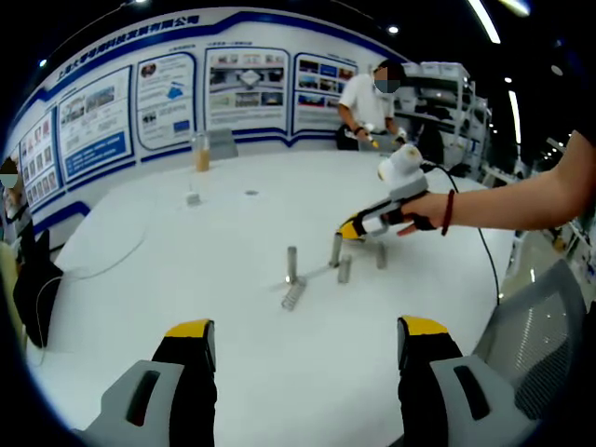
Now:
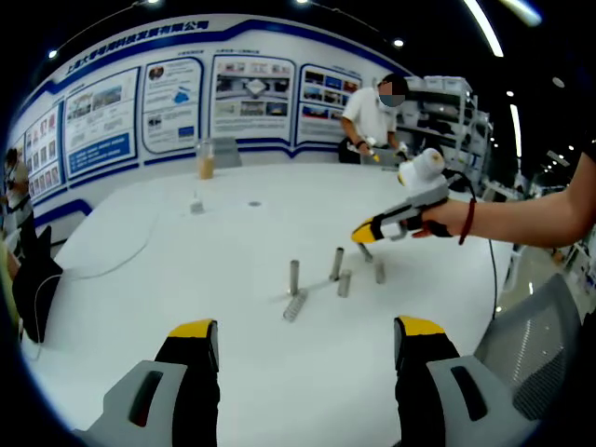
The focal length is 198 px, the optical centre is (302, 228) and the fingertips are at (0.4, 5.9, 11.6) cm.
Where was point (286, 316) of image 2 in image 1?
[284, 305]
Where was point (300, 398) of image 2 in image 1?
[300, 390]
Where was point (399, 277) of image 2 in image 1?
[402, 261]
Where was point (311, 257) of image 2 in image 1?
[309, 242]
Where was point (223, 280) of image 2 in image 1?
[221, 272]
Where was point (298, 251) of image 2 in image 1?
[295, 237]
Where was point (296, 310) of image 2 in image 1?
[295, 298]
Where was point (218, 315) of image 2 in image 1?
[216, 308]
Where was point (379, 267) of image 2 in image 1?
[380, 252]
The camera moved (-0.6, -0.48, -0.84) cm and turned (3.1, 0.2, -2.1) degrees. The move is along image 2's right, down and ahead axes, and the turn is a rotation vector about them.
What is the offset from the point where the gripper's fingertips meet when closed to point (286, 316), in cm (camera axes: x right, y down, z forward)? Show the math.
Match in image 1: (284, 305)
Lens distortion: small
Corrected for the turn = (284, 305) rotated by (-3.1, -0.2, 2.1) degrees = (280, 317)
Shift in x = 280 − 286 = -6 px, too small to triangulate
Depth by eye ≈ 23.9 cm
Right of the camera ≈ -2.1 cm
Down from the camera ≈ 11.4 cm
Offset = (right, down, depth) − fingertips = (-2.1, 11.4, 23.9) − (0.4, 5.9, 11.6) = (-2.5, 5.5, 12.3) cm
If I closed now, would that point be between the fingertips? no
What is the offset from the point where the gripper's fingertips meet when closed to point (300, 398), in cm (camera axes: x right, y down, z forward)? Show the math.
Match in image 1: (300, 390)
Lens distortion: too large to triangulate
Depth by eye ≈ 14.3 cm
Right of the camera ≈ -0.2 cm
Down from the camera ≈ 16.9 cm
Offset = (right, down, depth) − fingertips = (-0.2, 16.9, 14.3) − (0.4, 5.9, 11.6) = (-0.6, 11.0, 2.7) cm
If I closed now, would that point be between the fingertips? no
